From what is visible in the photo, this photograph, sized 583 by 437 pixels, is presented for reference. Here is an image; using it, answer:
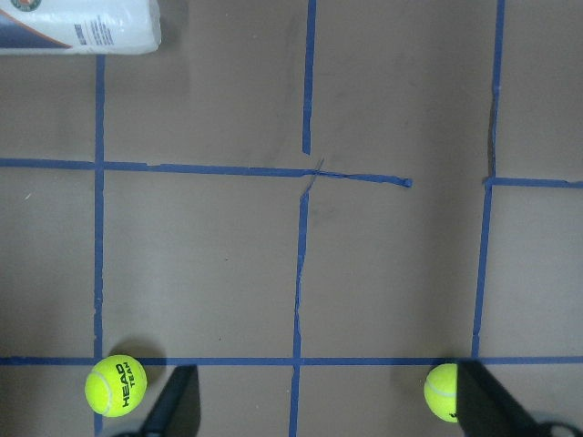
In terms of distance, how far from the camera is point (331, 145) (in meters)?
0.52

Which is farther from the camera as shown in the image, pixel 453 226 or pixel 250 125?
pixel 453 226

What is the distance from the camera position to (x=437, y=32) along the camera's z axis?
0.52 meters

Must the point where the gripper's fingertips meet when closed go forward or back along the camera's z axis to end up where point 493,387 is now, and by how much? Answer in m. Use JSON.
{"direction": "back", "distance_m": 0.037}

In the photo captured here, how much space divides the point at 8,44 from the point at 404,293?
52.6cm

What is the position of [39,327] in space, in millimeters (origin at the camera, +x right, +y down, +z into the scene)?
(-305, 130, 508)

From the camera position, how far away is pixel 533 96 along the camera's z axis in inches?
21.17

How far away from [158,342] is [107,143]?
0.25 meters

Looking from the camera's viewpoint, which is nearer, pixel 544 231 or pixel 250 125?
pixel 250 125

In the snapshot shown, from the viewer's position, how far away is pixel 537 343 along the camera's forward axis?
568 mm

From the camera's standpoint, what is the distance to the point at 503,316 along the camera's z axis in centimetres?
56.0

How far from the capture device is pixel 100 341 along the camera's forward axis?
515 millimetres

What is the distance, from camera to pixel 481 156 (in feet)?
1.77

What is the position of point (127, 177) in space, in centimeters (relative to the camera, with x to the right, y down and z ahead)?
(-19.6, -5.0, 50.2)

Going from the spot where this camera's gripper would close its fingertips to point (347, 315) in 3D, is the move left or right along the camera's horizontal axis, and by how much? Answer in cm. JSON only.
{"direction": "right", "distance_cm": 5.8}

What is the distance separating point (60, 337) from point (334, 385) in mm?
345

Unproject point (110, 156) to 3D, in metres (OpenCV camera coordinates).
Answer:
(-0.214, -0.075, 0.498)

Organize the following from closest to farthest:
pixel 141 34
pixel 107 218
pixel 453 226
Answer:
pixel 141 34, pixel 107 218, pixel 453 226

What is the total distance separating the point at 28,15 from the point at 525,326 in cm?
68.1

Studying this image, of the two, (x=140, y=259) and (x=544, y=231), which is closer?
(x=140, y=259)

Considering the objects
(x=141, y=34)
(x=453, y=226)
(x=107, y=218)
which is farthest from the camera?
(x=453, y=226)

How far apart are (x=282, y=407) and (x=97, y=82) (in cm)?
45.8

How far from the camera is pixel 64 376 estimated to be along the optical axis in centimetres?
51.5

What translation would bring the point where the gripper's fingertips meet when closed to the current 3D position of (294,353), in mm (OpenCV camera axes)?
(-10, 113, 378)

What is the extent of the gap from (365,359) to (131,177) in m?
0.37

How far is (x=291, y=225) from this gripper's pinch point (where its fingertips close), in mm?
368

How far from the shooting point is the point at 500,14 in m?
0.53
